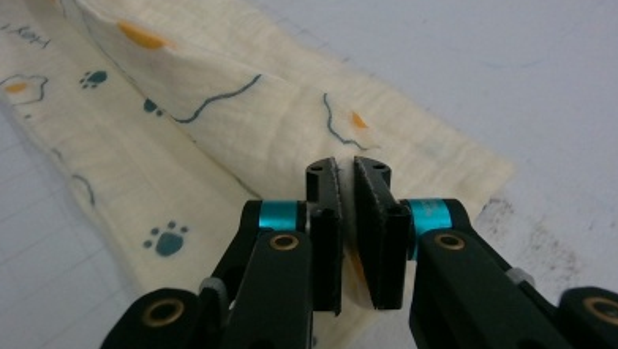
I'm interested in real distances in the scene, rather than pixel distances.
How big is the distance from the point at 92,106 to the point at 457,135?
0.622ft

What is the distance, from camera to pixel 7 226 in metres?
0.14

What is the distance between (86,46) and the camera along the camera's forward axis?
20.7cm

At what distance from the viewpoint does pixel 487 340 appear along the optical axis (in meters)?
0.05

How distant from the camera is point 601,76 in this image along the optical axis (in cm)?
20.6

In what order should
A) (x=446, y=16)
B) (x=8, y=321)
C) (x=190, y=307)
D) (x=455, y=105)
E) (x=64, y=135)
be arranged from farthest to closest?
1. (x=446, y=16)
2. (x=455, y=105)
3. (x=64, y=135)
4. (x=8, y=321)
5. (x=190, y=307)

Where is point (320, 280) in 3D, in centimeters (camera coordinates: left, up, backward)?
(-0.3, -2.4, -7.9)

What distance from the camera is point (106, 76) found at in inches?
7.54

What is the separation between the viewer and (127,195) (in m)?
0.15

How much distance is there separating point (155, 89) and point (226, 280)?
0.400 ft

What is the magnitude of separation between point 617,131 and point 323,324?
18.4cm

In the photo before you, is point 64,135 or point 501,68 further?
point 501,68

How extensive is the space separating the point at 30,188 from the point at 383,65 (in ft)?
0.62

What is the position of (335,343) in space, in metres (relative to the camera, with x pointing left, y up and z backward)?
(-0.009, -0.058, -0.117)

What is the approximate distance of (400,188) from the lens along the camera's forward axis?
14.8 centimetres

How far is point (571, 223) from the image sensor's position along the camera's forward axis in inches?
5.78

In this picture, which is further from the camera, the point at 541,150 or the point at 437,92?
the point at 437,92

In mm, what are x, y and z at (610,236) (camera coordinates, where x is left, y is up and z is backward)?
(-128, -26, -144)

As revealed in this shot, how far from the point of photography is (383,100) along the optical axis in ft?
0.61

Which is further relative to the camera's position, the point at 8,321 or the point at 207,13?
the point at 207,13

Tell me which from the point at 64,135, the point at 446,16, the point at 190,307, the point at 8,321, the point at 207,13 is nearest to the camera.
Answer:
the point at 190,307

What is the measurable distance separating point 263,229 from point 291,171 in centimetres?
3.5

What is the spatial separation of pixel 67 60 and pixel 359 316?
0.21 m
